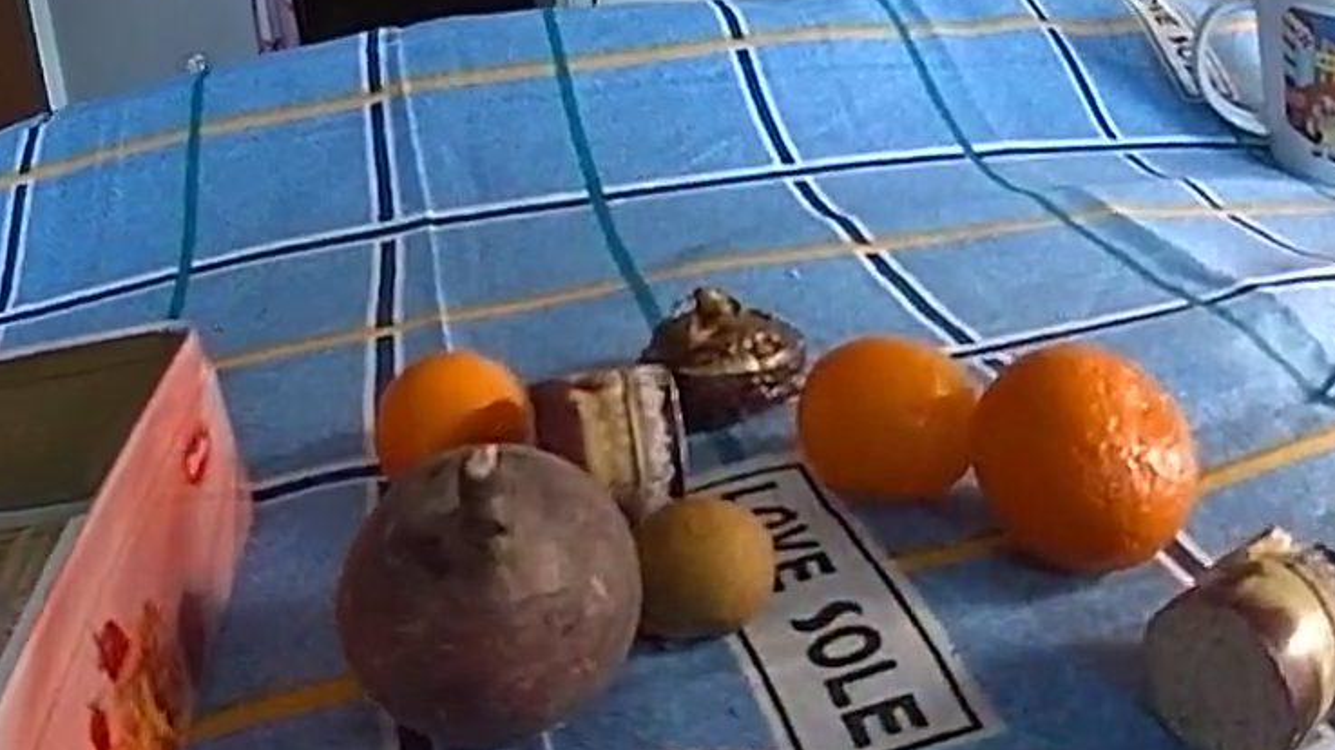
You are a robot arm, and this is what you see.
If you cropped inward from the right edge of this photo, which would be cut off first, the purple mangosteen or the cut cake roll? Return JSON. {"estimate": "the cut cake roll"}
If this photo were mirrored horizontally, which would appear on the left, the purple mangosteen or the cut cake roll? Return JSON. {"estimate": "the cut cake roll"}
